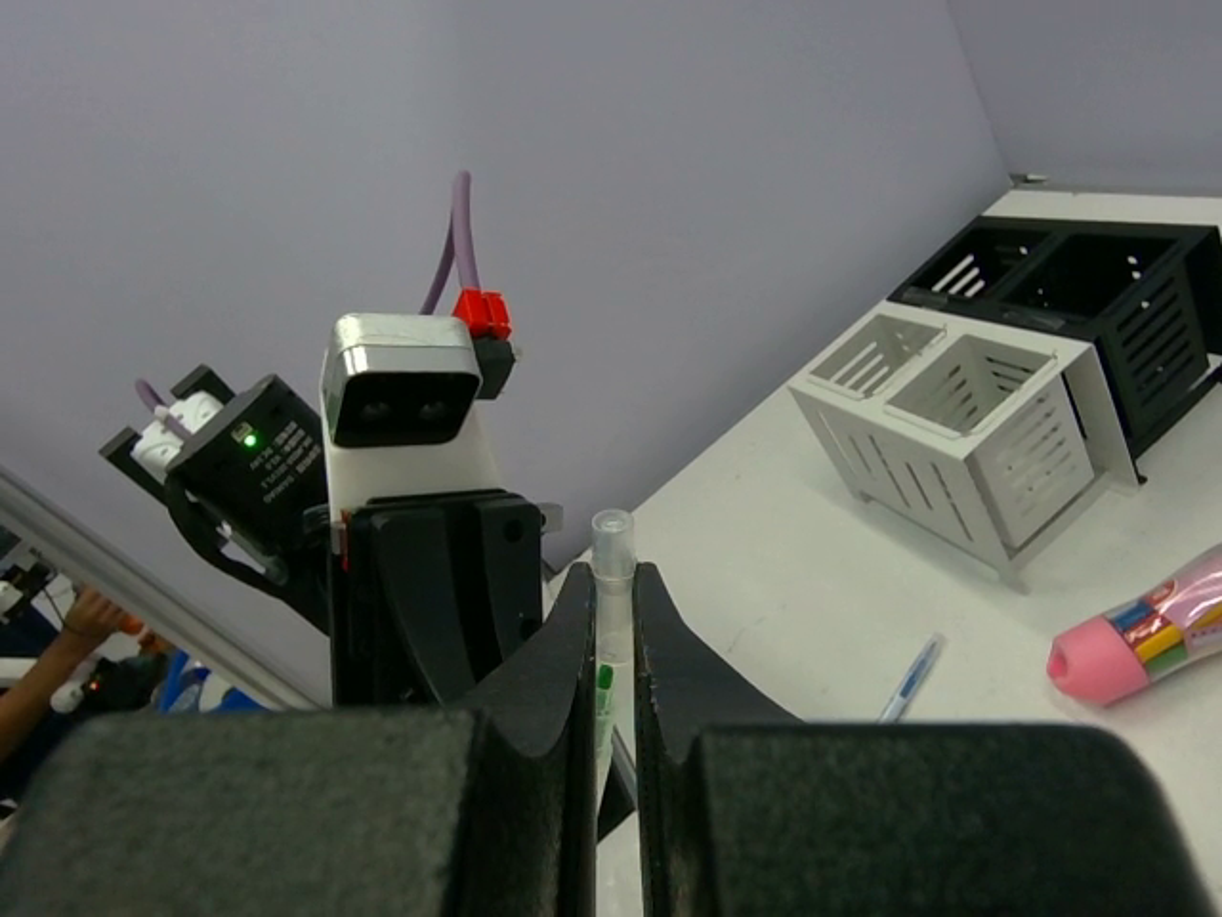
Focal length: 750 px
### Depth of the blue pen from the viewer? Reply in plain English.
The blue pen appears at a camera distance of 49.9 cm.

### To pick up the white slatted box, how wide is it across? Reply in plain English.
The span of the white slatted box from edge to edge is 20.8 cm.

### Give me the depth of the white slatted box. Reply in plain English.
In camera coordinates, the white slatted box has a depth of 43.1 cm.

